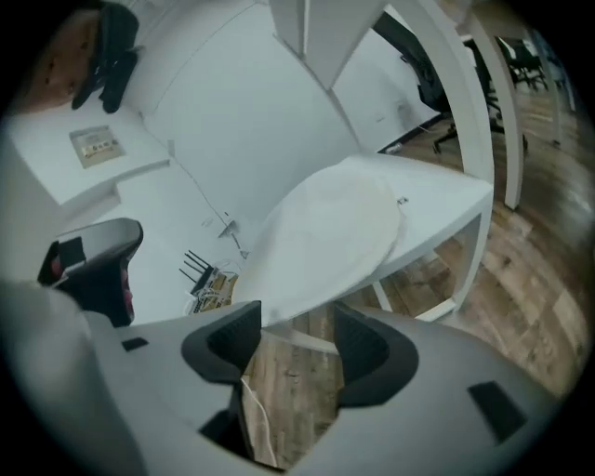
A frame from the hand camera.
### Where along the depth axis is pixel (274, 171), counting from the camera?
121.5 centimeters.

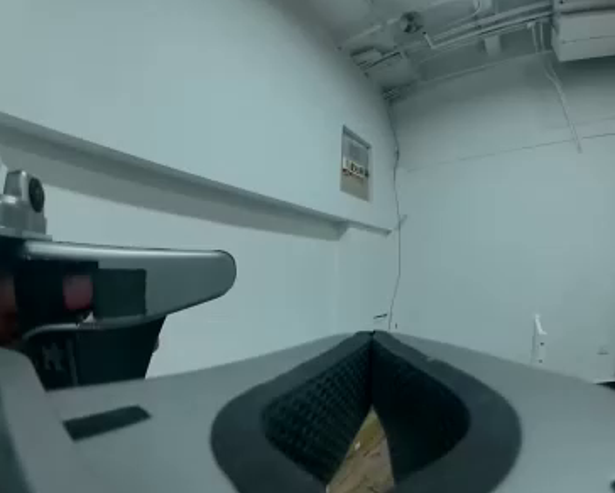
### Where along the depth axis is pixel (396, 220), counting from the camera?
227.8 centimeters.

